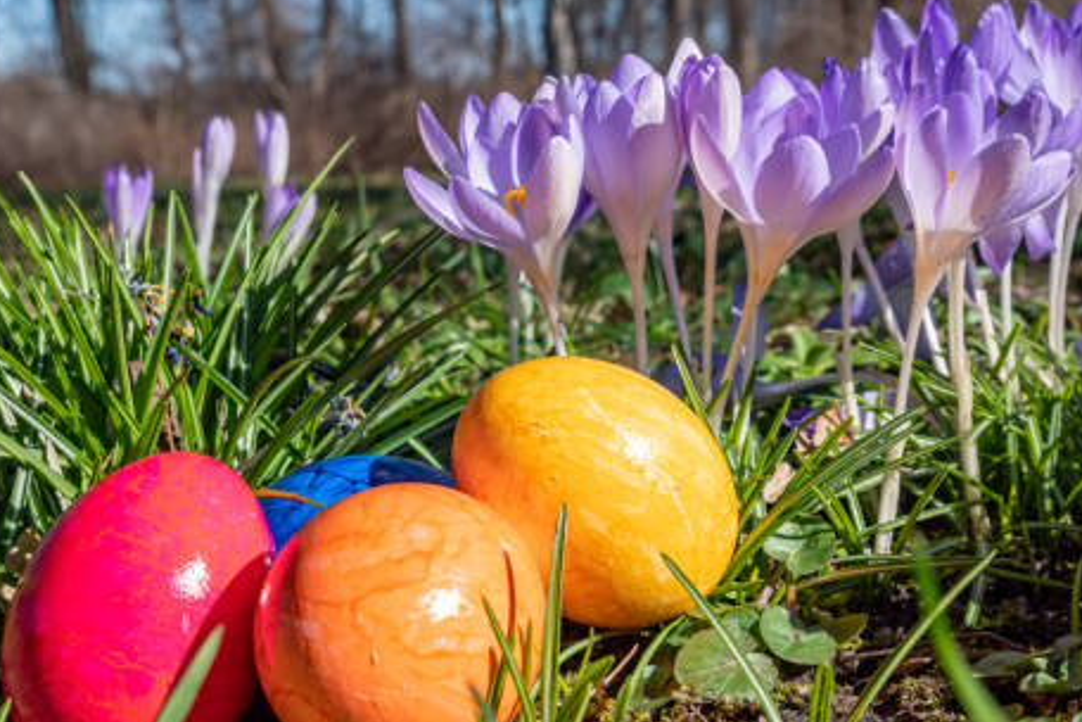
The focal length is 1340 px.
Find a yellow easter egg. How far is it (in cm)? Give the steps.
Pixel: (601, 483)
Edges: (487, 383), (715, 583)
Span in pixels = √((715 − 487)² + (583 − 383)²) = 303 px
Physical span ≈ 5.5 cm
Depth = focal length × physical span / span in pixels = 1340 × 5.5 / 303 = 24.3 cm
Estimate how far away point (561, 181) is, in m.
0.244
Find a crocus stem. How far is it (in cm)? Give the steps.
Pixel: (964, 400)
Edges: (952, 262), (978, 547)
Span in pixels = √((978 − 952)² + (547 − 262)²) = 286 px
Physical span ≈ 5.5 cm
Depth = focal length × physical span / span in pixels = 1340 × 5.5 / 286 = 25.8 cm
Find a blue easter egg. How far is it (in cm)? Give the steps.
Pixel: (335, 488)
Edges: (262, 509), (437, 469)
Span in pixels = √((437 − 262)² + (509 − 469)²) = 180 px
Physical span ≈ 3.5 cm
Depth = focal length × physical span / span in pixels = 1340 × 3.5 / 180 = 26.1 cm
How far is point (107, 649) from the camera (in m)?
0.221
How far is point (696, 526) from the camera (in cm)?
24.1
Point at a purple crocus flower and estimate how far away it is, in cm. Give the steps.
Pixel: (784, 179)
Edges: (727, 378), (805, 84)
Span in pixels = √((805 − 727)² + (378 − 84)²) = 304 px
Physical span ≈ 5.5 cm
Depth = focal length × physical span / span in pixels = 1340 × 5.5 / 304 = 24.2 cm
